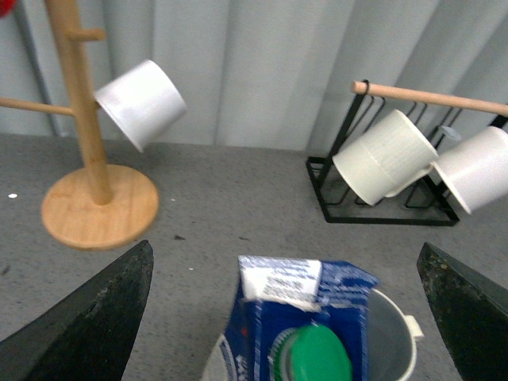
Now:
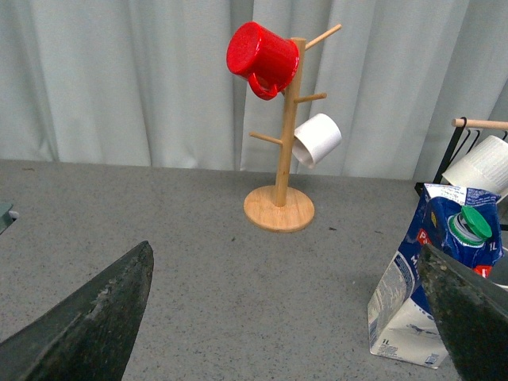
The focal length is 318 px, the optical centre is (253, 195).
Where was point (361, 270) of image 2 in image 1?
[206, 310]
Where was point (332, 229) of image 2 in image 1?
[178, 239]
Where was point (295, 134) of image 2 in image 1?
[97, 98]
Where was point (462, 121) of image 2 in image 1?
[363, 87]
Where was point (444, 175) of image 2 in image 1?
[334, 159]
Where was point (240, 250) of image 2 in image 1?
[12, 293]
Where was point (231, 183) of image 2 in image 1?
[37, 160]
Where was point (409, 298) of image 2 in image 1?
out of view
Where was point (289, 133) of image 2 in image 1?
[80, 98]
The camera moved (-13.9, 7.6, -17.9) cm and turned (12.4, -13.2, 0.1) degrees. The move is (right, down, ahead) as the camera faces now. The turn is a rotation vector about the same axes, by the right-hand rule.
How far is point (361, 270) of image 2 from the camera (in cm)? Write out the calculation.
In image 1: (206, 310)
Lens distortion: small
Corrected for the turn = (206, 310) rotated by (-12.4, 13.2, -0.1) degrees = (279, 395)
Parallax in y = 395 - 270 = 125 px
Pixels from centre = 395 - 195 = 200 px
Depth = (focal length * move down - pixels from centre * move ahead) / parallax = (318 * 7.6 - 200 * (-17.9)) / 125 = (2416.8 - (-3580)) / 125 = 5996.8 / 125 = 48.0 cm
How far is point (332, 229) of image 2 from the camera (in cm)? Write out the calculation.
In image 1: (178, 239)
Lens distortion: small
Corrected for the turn = (178, 239) rotated by (-12.4, 13.2, -0.1) degrees = (251, 311)
Parallax in y = 311 - 229 = 82 px
Pixels from centre = 311 - 195 = 116 px
Depth = (focal length * move down - pixels from centre * move ahead) / parallax = (318 * 7.6 - 116 * (-17.9)) / 82 = (2416.8 - (-2076.4)) / 82 = 4493.2 / 82 = 54.8 cm
